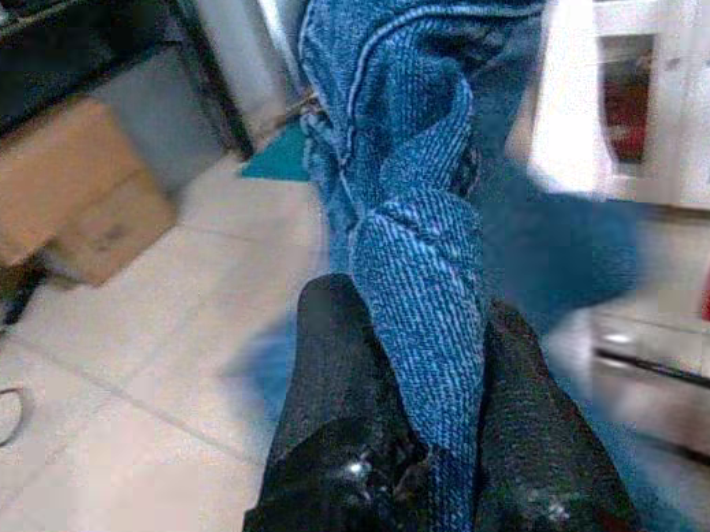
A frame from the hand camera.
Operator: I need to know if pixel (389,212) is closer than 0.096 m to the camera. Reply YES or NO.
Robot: YES
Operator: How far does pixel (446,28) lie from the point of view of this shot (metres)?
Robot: It's 0.088 m away.
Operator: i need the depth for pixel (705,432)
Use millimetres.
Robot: It's roughly 799 mm from the lens.
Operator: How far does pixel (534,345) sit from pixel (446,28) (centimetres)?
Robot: approx 5.2 cm
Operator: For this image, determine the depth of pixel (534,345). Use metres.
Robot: Roughly 0.074 m.
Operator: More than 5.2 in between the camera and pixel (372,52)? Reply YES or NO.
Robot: NO
